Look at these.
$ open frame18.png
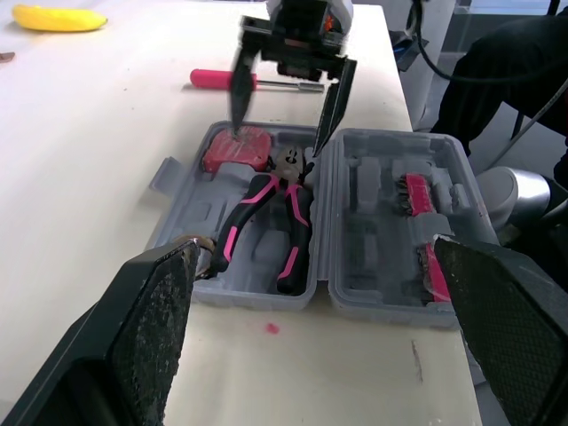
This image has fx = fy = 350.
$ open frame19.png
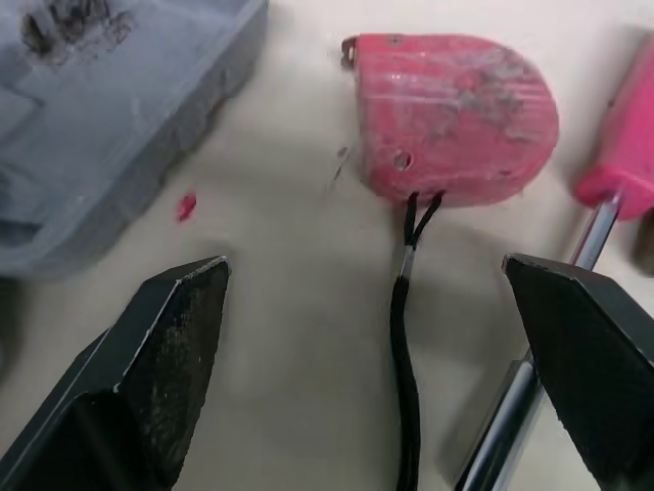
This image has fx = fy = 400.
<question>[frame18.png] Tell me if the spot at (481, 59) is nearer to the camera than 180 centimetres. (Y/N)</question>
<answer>Y.</answer>
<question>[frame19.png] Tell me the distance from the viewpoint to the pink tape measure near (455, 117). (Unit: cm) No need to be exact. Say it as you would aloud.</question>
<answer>Twelve centimetres.</answer>
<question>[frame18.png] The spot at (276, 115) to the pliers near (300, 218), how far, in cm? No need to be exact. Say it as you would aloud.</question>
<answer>Nineteen centimetres.</answer>
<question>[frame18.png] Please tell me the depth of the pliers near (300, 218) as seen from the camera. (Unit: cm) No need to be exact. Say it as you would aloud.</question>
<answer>Twenty-six centimetres.</answer>
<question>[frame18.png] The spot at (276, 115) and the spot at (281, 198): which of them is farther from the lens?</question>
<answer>The spot at (276, 115).</answer>
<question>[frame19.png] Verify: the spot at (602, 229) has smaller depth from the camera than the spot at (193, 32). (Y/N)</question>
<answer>Y.</answer>
